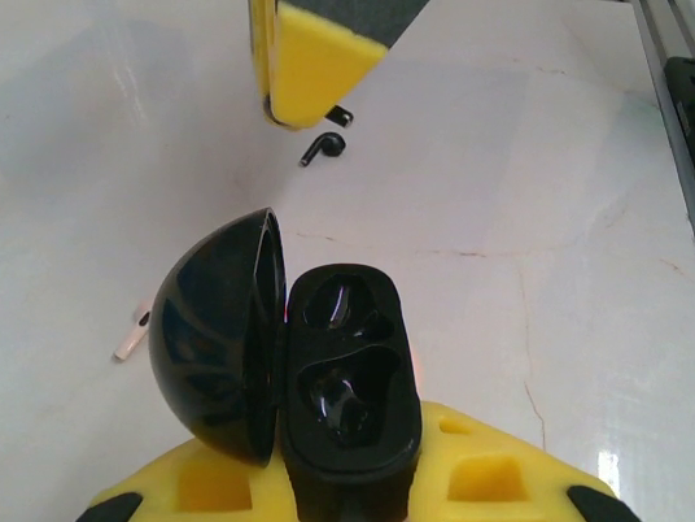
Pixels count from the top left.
- Which sits closer to the camera, the point at x=591, y=151 or the open black case located at x=340, y=377, in this frame?
1) the open black case located at x=340, y=377
2) the point at x=591, y=151
- 1
- From where this photo was taken, how far away is the point at x=547, y=422?
1) 101 millimetres
2) 145 millimetres
3) 208 millimetres
4) 298 millimetres
- 3
- For this image, determine the depth of the point at x=422, y=429.
1) 318 millimetres
2) 196 millimetres
3) 74 millimetres
4) 121 millimetres
- 3
- In terms of distance to the camera, which is greater: the point at x=43, y=434 or the point at x=671, y=190?
1) the point at x=671, y=190
2) the point at x=43, y=434
- 1
- How far does the point at x=678, y=144 lie from the point of view of this shot?
1) 349 millimetres
2) 186 millimetres
3) 99 millimetres
- 1
- What is the distance between the camera and the point at x=57, y=496?
1) 185 millimetres
2) 90 millimetres
- 1
- The open black case located at x=340, y=377 to the point at x=547, y=422, how far?
1) 105 millimetres
2) 157 millimetres
- 2
